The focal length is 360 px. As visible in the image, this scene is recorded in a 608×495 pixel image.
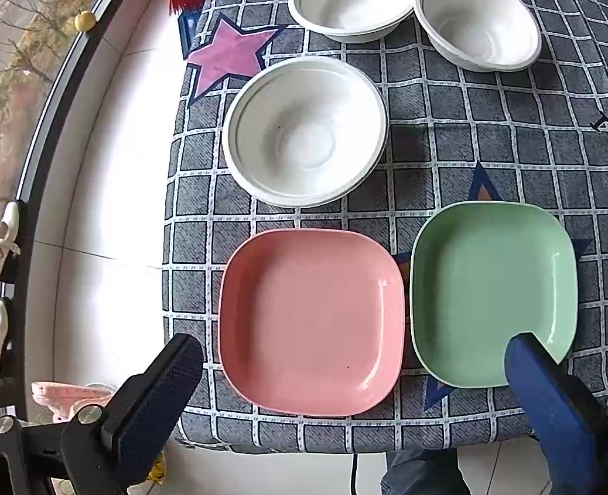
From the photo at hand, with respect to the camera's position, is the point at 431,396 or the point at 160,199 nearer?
the point at 431,396

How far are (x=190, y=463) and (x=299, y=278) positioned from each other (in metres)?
1.033

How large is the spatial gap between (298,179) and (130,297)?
959 mm

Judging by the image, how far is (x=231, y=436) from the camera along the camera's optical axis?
1.050ft

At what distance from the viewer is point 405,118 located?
0.337 metres

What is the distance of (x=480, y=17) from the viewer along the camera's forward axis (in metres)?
0.313

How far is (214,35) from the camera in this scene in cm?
40.6

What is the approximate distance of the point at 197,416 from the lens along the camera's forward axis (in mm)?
329

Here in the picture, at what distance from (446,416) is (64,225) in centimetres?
139.3

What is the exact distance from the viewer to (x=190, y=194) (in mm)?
371

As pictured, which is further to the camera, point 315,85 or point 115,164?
point 115,164

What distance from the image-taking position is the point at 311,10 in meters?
0.353

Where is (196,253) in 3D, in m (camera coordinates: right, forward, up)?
(-0.111, 0.360, -0.007)

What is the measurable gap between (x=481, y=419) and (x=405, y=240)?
0.604 feet

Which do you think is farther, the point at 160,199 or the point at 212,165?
the point at 160,199

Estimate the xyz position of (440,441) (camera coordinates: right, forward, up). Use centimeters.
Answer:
(11.6, 27.4, -17.7)

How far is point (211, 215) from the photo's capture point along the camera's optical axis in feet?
1.190

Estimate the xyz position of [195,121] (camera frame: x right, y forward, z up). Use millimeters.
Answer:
(-127, 385, 141)

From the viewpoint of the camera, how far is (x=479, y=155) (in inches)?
12.39

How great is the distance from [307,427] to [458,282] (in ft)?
0.623

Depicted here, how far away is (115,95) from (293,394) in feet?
4.596
